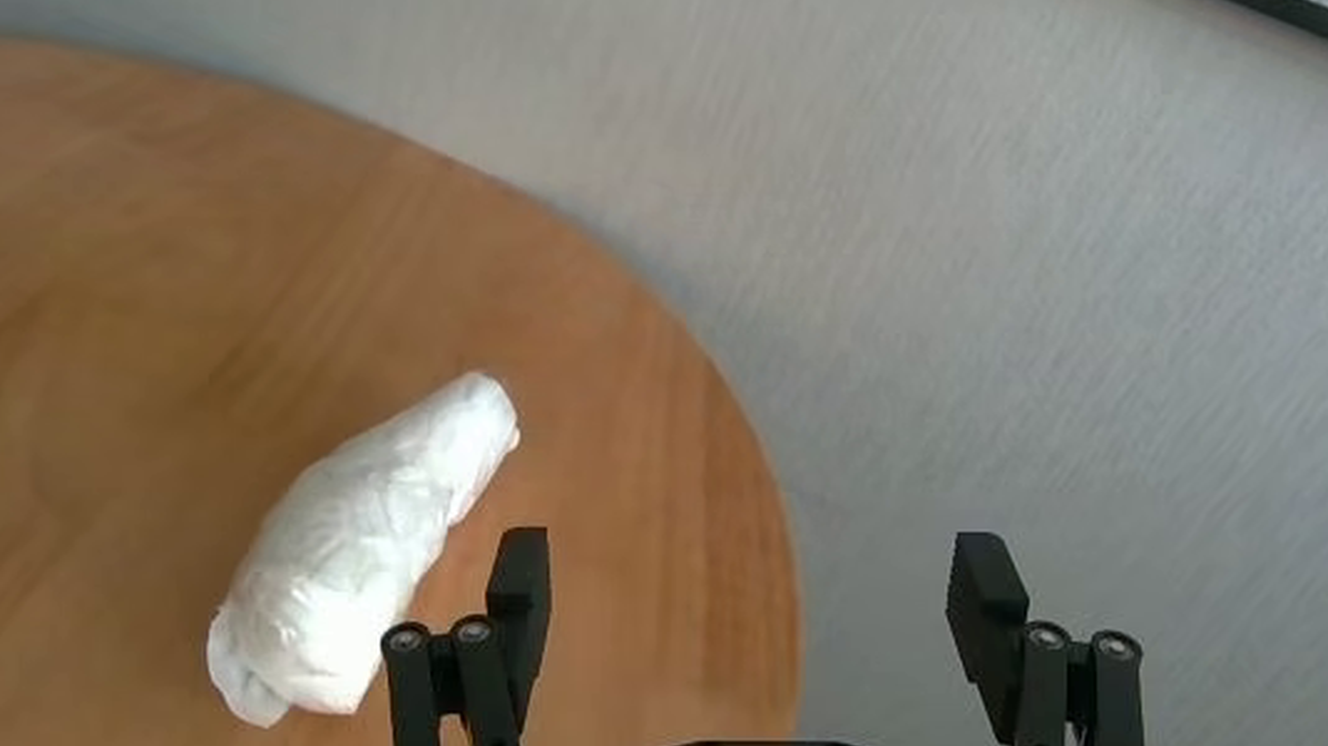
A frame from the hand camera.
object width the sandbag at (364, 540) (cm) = 4.5
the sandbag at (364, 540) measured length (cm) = 12.0
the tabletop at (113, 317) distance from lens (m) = 0.376
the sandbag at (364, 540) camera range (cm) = 26.6
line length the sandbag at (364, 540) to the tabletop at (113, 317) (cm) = 18.3
